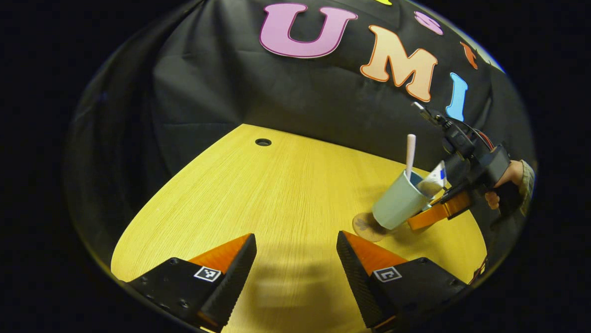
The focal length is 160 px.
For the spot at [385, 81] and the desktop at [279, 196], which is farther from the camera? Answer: The spot at [385, 81] lies farther out.
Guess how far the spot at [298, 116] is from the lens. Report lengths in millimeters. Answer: It's roughly 552 millimeters from the lens.
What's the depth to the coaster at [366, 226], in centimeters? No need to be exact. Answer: It's roughly 29 centimeters from the lens.
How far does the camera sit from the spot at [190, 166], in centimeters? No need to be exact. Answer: 32 centimeters, roughly.
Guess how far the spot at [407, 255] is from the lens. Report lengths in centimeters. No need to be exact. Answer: Estimated at 23 centimeters.
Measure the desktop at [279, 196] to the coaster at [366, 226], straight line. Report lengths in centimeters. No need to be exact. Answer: Best guess: 20 centimeters.
